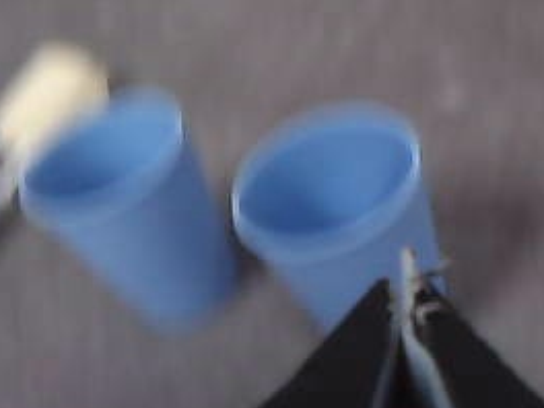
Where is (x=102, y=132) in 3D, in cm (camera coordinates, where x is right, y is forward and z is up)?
(-8.6, 48.9, 3.7)

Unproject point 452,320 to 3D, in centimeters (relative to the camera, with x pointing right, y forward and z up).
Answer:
(2.2, 11.3, -1.4)

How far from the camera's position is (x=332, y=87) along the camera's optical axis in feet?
1.994

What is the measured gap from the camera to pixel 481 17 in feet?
1.973

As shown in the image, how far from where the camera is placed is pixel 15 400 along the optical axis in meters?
0.518

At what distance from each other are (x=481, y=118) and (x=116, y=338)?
237 mm

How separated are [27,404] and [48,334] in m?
0.044

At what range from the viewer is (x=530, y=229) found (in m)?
0.464

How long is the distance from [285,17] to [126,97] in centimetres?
12.9

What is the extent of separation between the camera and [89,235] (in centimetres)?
44.4

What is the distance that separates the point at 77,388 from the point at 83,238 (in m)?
0.100

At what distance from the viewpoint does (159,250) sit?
45.8 cm

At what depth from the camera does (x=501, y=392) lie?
0.316ft

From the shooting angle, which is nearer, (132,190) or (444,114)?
(132,190)

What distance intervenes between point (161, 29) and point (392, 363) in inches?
25.98

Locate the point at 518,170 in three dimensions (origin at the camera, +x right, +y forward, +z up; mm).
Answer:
(134, 495, 18)

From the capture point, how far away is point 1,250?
61.3 cm

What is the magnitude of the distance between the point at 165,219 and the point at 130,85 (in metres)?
0.273

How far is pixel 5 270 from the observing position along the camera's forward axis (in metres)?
0.598
